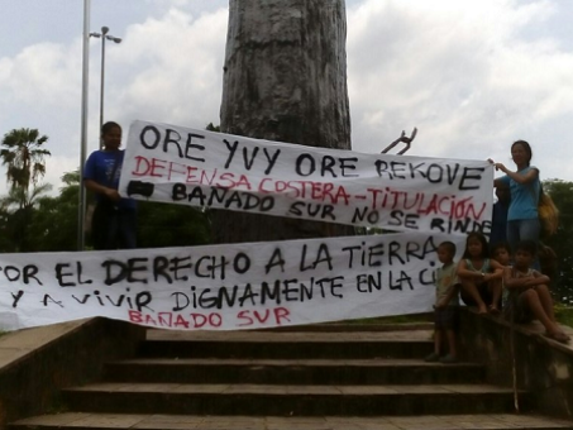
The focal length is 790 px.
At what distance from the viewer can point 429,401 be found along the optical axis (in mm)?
5407

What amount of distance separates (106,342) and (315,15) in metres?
3.85

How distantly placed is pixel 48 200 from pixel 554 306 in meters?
34.5

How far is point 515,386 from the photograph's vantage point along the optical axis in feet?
18.2

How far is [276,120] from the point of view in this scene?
25.2 ft

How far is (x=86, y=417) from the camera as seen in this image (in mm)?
5133

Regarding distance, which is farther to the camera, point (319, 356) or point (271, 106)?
point (271, 106)

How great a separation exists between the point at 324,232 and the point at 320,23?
2.12 m

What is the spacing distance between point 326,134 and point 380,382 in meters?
2.80

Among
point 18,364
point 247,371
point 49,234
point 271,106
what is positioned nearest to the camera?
point 18,364

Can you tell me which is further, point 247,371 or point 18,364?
point 247,371

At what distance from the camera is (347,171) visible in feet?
22.1

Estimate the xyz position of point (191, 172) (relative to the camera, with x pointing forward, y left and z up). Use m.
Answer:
(6.56, 0.79, 0.35)

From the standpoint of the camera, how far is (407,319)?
26.7 feet

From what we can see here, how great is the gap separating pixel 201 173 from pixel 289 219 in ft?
4.05

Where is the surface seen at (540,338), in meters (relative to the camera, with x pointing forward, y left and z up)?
(5.57, -1.79, -0.87)

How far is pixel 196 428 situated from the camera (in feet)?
15.9

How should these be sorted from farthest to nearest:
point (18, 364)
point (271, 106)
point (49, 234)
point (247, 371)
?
1. point (49, 234)
2. point (271, 106)
3. point (247, 371)
4. point (18, 364)

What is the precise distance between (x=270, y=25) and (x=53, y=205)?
31694 millimetres

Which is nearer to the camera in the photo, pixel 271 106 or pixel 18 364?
pixel 18 364

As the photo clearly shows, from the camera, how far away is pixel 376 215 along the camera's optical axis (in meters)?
6.68

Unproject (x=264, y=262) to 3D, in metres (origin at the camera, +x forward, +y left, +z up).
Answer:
(6.47, 0.18, -0.39)

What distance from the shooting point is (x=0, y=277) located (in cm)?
604
